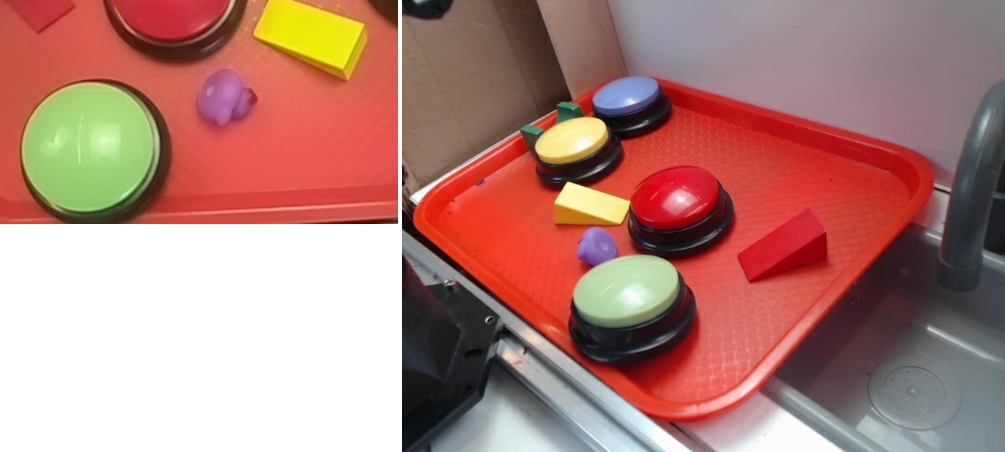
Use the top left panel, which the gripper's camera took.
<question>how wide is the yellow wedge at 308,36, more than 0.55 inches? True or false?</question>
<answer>true</answer>
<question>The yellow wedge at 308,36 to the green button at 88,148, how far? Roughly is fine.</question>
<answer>Measured in 3D, the distance from the yellow wedge at 308,36 to the green button at 88,148 is 6 inches.</answer>
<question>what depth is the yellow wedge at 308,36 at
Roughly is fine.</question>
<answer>The yellow wedge at 308,36 appears at a camera distance of 11 inches.</answer>
